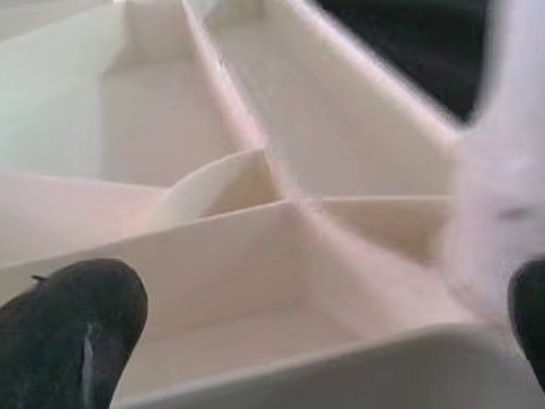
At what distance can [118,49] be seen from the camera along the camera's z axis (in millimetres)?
338

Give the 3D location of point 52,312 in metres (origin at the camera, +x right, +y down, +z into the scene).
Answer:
(-0.026, 0.013, 0.076)

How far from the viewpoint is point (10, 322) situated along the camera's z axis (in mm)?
72

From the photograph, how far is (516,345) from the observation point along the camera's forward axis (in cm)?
9.8

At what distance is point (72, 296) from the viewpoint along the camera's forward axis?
0.266 feet

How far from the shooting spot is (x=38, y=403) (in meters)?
0.065

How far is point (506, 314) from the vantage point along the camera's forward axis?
0.346ft

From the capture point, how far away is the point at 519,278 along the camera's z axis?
0.095 m

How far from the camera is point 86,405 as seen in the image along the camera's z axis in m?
0.076

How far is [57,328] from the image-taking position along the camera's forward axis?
74mm
